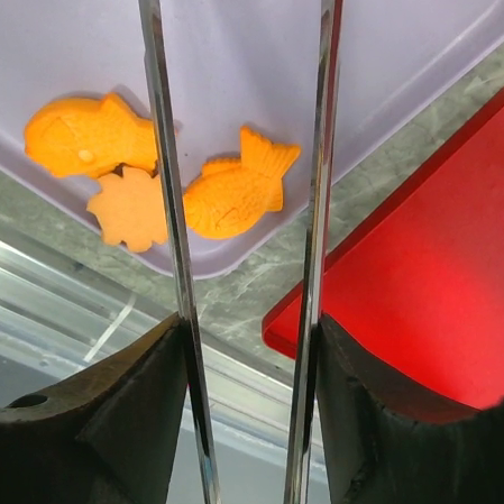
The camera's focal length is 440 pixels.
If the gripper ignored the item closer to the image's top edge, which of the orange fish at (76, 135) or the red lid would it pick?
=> the red lid
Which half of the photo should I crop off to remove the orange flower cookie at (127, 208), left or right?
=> left
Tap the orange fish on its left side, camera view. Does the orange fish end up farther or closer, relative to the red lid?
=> closer
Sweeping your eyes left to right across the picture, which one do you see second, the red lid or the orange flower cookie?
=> the red lid
